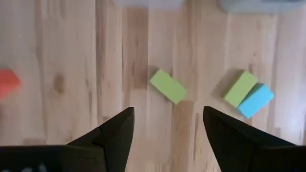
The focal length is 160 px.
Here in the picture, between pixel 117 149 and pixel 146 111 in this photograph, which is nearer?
pixel 117 149

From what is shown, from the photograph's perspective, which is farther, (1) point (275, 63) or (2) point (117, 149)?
(1) point (275, 63)

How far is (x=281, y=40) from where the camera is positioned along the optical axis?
271mm

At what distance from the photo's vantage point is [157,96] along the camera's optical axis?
0.904 ft

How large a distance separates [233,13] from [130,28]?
0.177 metres

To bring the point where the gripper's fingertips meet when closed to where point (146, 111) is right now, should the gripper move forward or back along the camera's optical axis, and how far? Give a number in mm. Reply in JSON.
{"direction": "forward", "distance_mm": 169}

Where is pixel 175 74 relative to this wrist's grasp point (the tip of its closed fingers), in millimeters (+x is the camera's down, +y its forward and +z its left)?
(-39, 164, -25)

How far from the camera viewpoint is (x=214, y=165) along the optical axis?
0.293m

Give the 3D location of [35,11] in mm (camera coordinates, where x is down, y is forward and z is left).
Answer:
(-123, 254, 200)

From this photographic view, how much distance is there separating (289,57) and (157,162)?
0.306 m

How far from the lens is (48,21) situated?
0.841 ft

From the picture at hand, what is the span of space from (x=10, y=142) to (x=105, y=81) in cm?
20.5

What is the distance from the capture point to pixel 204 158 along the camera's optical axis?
291 mm

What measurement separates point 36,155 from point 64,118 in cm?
27.8

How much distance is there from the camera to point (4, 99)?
0.267 meters

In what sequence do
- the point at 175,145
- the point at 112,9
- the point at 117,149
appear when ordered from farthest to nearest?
the point at 175,145 > the point at 112,9 > the point at 117,149

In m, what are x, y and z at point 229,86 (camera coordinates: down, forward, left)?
(0.000, 0.272, -0.130)

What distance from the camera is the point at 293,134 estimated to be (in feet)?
0.952

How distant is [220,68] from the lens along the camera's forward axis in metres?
0.274

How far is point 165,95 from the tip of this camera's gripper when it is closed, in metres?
0.153

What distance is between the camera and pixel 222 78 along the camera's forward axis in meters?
0.276

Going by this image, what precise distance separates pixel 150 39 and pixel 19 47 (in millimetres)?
222

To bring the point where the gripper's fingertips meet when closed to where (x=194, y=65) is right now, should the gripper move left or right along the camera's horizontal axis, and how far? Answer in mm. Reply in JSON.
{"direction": "right", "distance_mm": 57}

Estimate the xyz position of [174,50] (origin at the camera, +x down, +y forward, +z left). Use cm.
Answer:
(-6.2, 26.8, -3.1)

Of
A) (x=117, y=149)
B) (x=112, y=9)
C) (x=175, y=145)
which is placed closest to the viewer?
(x=117, y=149)

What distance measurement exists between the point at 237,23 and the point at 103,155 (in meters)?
0.296

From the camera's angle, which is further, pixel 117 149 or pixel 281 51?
pixel 281 51
